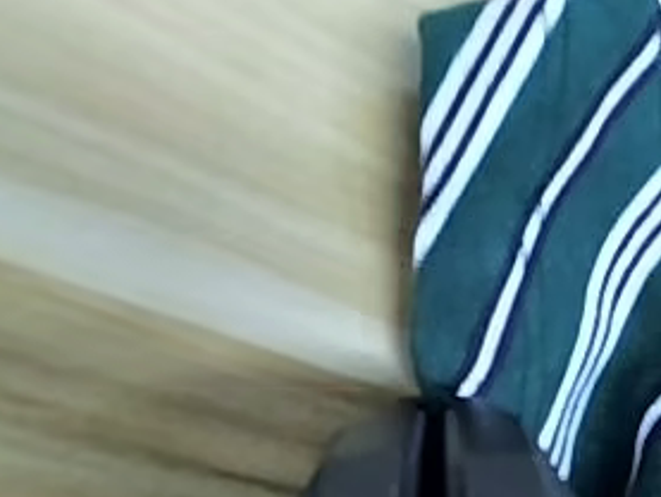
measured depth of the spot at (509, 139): 0.109 m
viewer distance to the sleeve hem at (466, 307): 0.098 m
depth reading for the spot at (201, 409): 0.088 m
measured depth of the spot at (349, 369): 0.100 m
